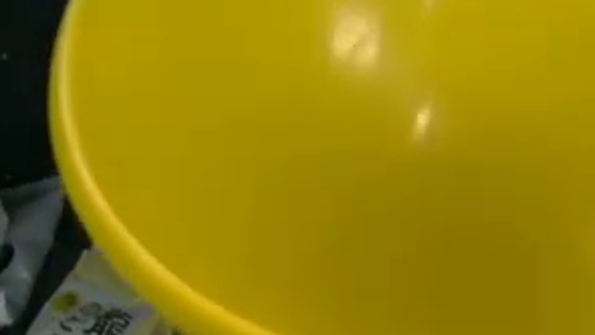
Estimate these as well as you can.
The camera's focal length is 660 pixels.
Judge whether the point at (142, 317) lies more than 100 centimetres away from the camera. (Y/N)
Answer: N
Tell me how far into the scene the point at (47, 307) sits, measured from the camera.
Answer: Estimated at 61.7 centimetres.
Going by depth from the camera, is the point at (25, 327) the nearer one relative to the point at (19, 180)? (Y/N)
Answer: Y
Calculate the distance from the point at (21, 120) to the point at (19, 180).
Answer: They're about 10.3 centimetres apart.
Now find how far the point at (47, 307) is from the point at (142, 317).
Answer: Roughly 10.6 centimetres.
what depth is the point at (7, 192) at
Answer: I'd estimate 73.8 centimetres.
